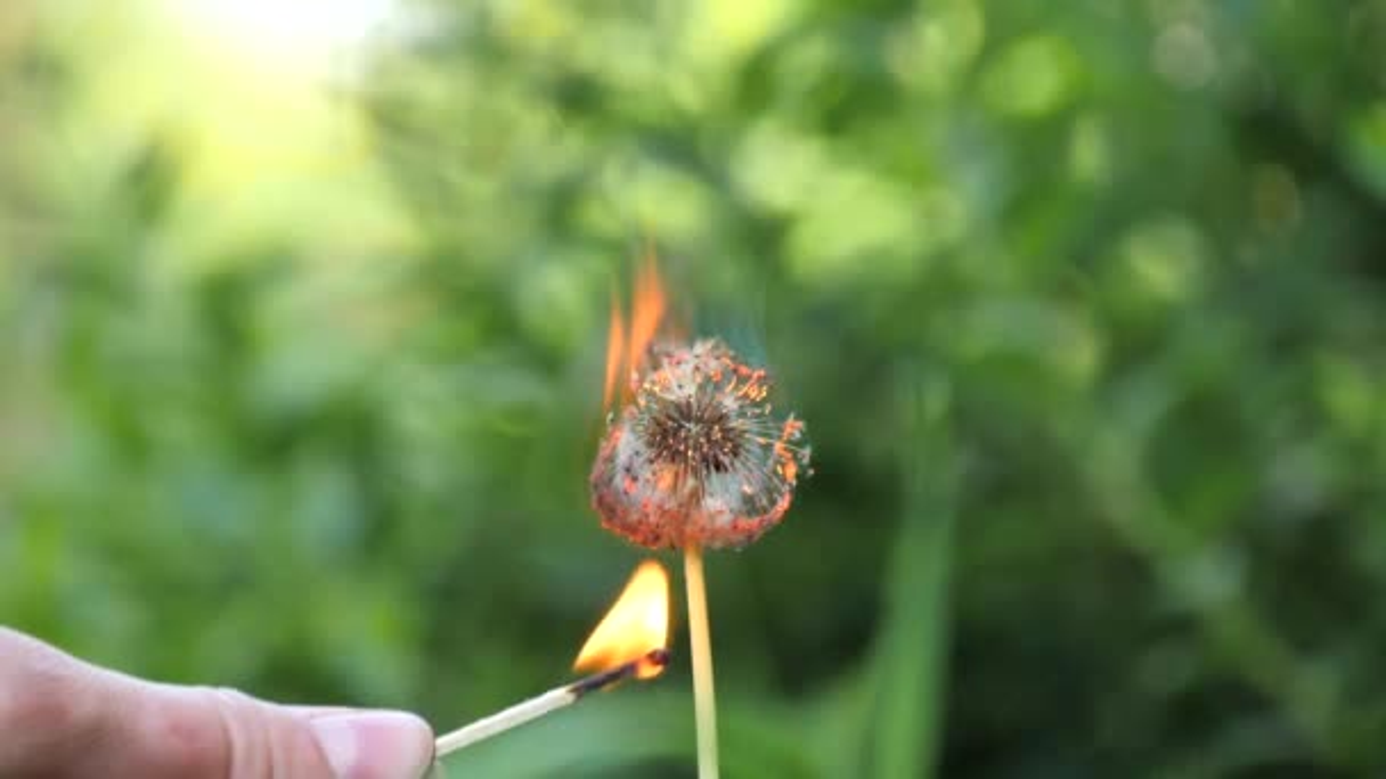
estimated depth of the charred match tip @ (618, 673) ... 0.322 meters
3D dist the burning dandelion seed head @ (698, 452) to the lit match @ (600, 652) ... 0.028 meters
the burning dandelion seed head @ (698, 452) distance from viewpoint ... 0.349 meters
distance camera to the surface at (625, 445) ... 0.351 meters
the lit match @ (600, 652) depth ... 0.341 meters
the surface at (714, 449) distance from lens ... 0.351 meters
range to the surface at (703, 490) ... 0.343 meters
